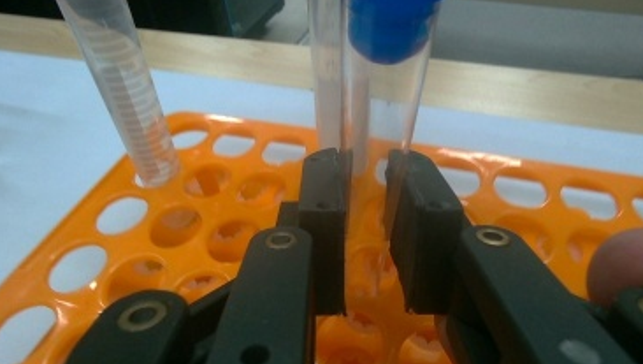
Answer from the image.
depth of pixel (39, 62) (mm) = 333
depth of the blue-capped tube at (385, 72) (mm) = 50
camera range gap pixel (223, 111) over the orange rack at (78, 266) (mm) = 129
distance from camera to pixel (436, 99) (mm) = 290
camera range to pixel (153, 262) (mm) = 123
